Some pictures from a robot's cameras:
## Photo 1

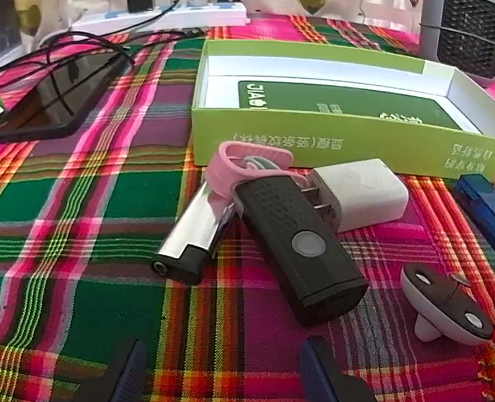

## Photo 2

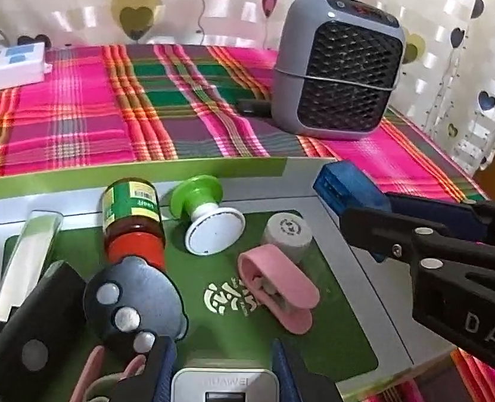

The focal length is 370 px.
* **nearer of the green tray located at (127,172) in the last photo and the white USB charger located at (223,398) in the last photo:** The white USB charger
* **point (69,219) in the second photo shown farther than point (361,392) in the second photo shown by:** 6.9 cm
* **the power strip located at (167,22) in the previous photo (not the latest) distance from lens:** 47.0 cm
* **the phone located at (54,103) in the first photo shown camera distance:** 25.9 cm
